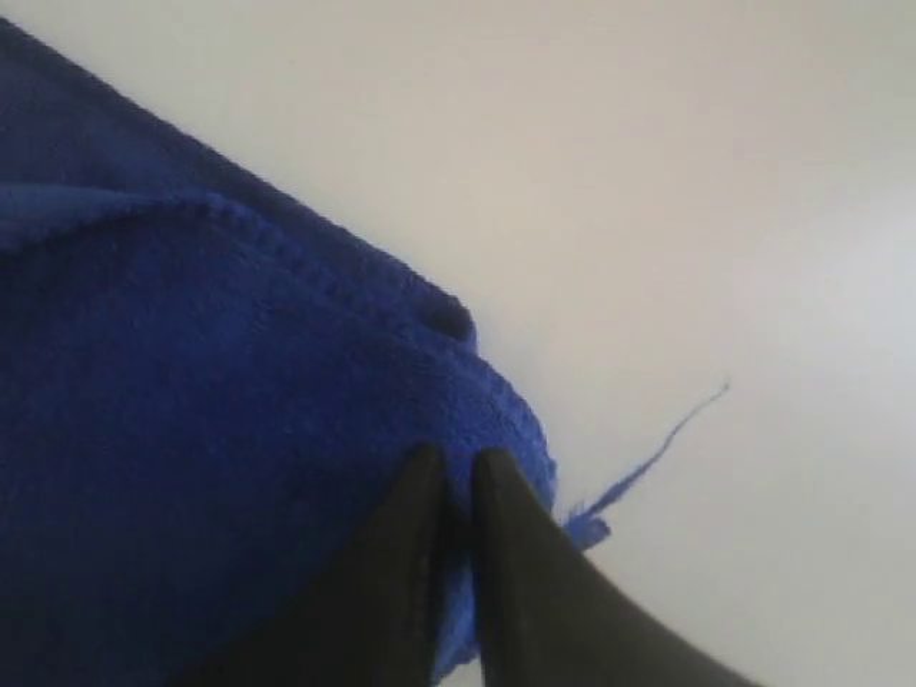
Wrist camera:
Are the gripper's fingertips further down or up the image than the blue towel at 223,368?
down

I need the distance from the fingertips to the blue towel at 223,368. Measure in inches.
2.2 in

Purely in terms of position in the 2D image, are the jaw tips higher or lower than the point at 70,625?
higher

